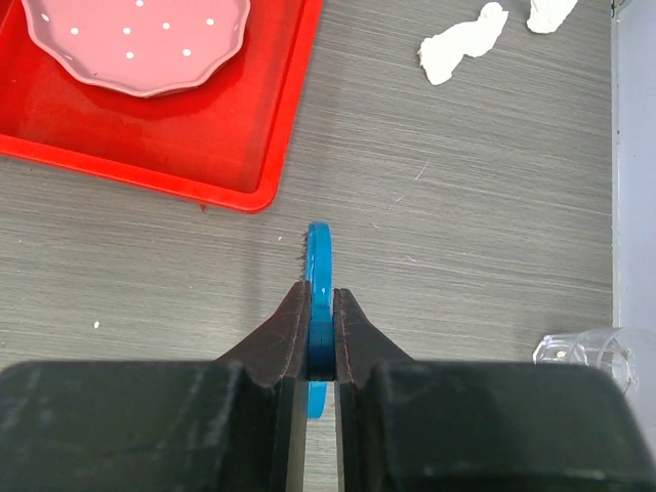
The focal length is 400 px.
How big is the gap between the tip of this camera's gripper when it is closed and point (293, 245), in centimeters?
23.3

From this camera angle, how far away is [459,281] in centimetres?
40.6

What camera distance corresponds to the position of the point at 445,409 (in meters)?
0.032

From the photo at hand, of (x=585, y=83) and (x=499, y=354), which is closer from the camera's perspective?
(x=499, y=354)

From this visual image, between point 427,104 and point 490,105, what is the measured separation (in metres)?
0.076

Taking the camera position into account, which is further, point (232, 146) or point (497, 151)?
point (497, 151)

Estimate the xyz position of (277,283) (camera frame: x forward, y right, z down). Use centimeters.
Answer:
(37.1, -4.8, 3.5)

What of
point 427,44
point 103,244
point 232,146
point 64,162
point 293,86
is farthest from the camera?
point 427,44

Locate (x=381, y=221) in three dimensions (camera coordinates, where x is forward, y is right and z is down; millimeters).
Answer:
(400, 52, -23)

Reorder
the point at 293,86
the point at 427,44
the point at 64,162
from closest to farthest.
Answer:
the point at 64,162, the point at 293,86, the point at 427,44

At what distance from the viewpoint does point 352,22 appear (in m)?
0.430

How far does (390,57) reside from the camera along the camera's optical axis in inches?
17.00

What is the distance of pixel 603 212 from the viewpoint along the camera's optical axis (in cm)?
45.3

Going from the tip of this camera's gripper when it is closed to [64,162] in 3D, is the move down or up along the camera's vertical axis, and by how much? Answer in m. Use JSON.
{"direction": "up", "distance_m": 0.076}

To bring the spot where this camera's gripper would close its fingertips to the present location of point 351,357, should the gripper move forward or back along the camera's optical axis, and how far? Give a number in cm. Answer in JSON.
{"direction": "back", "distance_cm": 6.9}

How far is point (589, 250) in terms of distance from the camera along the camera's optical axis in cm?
44.2

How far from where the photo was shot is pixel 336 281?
382 millimetres

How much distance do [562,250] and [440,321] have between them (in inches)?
6.51

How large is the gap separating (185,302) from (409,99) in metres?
0.306

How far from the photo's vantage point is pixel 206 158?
0.375m

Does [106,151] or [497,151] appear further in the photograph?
[497,151]

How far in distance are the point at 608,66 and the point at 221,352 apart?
1.826 ft

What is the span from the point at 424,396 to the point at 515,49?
0.539 meters

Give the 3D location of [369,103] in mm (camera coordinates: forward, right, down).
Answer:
(419, 42, -149)

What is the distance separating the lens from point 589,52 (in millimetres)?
487

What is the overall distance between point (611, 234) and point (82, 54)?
574 mm

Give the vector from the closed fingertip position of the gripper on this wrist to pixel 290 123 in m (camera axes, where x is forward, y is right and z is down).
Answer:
(0.169, -0.028, -0.115)
